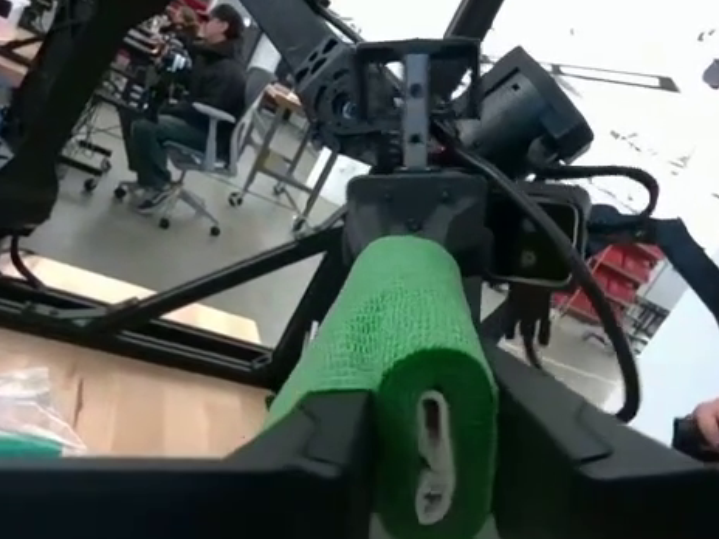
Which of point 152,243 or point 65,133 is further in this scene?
point 152,243

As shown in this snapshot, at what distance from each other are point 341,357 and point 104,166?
3.477 m

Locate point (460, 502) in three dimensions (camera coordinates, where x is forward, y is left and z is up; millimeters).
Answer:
(77, -16, -36)

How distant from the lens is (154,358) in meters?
0.584

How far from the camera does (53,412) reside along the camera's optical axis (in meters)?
0.450

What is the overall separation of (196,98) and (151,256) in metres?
0.909

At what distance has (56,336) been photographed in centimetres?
53.6

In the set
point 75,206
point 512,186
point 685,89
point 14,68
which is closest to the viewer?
point 512,186

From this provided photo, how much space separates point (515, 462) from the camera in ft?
0.242

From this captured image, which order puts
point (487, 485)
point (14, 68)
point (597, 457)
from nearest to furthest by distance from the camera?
point (597, 457)
point (487, 485)
point (14, 68)

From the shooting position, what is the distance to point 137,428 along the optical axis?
483mm

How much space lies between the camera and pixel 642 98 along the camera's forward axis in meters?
3.806

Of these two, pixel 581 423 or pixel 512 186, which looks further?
pixel 512 186

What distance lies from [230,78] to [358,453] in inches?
122.27

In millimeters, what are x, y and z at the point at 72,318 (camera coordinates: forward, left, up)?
(542, 307, -52)

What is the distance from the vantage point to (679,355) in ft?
9.658

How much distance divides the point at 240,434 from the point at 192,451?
0.218 ft

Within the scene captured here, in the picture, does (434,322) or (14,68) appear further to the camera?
(14,68)

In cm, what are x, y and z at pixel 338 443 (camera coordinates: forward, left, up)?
(6.2, 0.3, -2.1)

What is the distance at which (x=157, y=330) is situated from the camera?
615 mm

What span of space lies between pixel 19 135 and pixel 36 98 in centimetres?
3.7

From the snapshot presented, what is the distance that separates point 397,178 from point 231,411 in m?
0.444

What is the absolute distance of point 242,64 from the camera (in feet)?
9.484
